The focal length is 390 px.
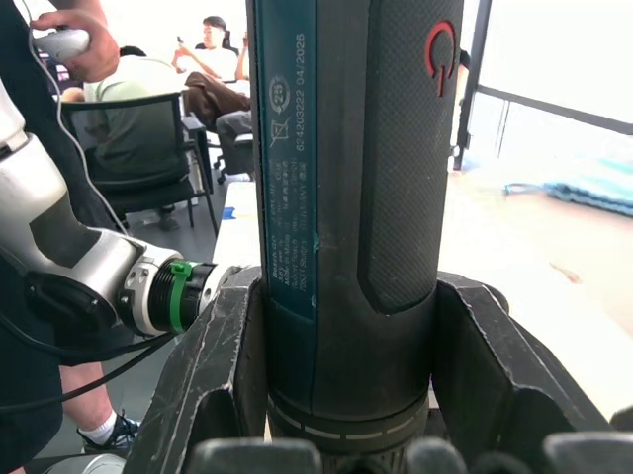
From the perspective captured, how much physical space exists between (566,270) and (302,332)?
46.4 cm

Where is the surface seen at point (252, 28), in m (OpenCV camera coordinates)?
(-0.011, -0.033, 0.063)

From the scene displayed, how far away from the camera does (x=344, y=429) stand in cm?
7.6

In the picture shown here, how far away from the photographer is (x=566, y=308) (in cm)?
37.8

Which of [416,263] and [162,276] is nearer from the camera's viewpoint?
[416,263]

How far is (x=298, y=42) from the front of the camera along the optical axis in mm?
59

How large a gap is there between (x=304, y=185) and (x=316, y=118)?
0.011 meters

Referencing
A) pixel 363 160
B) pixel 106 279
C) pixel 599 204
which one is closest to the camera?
pixel 363 160

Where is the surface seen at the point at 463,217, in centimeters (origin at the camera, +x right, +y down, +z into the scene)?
(20.4, -1.7, 56.5)

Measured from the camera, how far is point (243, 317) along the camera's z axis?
6.8cm

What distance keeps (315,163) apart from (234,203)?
0.574 meters

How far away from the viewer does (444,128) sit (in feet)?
0.212

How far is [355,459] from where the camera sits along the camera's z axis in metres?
0.078

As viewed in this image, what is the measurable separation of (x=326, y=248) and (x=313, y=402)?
3.3 centimetres

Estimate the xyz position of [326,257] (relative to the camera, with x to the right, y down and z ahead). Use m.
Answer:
(0.001, 0.005, 0.065)

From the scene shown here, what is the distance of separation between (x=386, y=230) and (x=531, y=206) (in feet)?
2.036

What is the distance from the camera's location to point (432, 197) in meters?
0.066

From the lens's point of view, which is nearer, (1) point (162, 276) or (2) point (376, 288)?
(2) point (376, 288)

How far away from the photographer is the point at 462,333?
71 mm

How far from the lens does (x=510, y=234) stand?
518 mm

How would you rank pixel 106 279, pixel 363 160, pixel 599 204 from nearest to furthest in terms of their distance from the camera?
pixel 363 160 < pixel 106 279 < pixel 599 204

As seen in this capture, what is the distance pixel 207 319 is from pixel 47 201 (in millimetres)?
264

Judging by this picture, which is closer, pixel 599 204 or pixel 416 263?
pixel 416 263
